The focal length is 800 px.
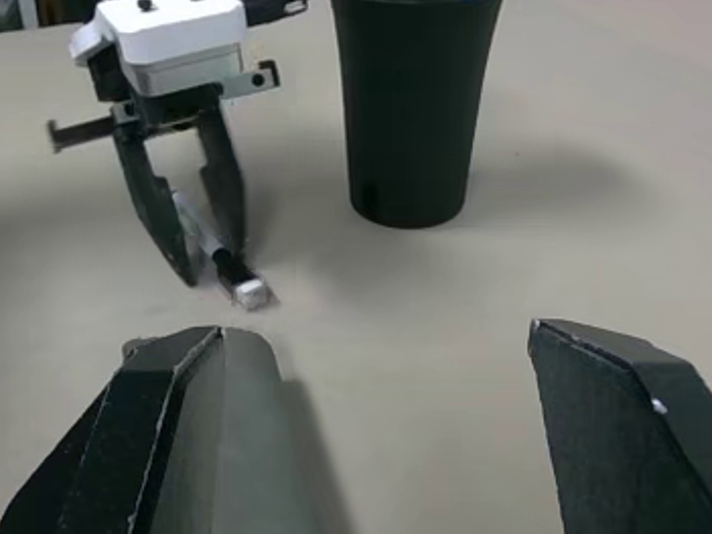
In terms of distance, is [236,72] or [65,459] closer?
[65,459]

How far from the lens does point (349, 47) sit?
356 millimetres

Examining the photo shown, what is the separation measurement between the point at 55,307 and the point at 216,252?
0.07 metres

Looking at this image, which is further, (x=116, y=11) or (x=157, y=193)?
(x=157, y=193)

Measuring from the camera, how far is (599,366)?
8.5cm

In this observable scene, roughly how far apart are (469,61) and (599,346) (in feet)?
0.94

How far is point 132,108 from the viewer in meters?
0.33

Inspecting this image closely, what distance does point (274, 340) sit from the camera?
32.1 cm

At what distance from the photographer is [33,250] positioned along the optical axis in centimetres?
37.7

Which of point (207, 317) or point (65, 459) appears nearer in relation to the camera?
point (65, 459)

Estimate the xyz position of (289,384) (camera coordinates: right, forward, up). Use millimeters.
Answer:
(-26, 300, -44)

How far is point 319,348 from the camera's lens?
318 millimetres

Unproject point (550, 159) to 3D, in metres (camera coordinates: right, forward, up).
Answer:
(0.107, 0.452, 0.059)

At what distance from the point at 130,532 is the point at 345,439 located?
22.0cm

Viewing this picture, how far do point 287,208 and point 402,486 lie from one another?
0.19 m

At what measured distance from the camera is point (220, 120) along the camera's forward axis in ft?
1.17

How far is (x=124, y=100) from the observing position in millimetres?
335

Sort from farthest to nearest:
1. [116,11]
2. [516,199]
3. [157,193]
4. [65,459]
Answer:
[516,199]
[157,193]
[116,11]
[65,459]

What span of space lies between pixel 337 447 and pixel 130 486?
214 millimetres

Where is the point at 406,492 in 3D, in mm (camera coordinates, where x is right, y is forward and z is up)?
(16, 259, -73)

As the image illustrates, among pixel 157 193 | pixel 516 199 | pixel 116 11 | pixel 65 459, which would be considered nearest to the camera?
pixel 65 459

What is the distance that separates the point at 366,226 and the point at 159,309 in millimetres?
112

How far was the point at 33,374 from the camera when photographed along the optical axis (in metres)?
0.30
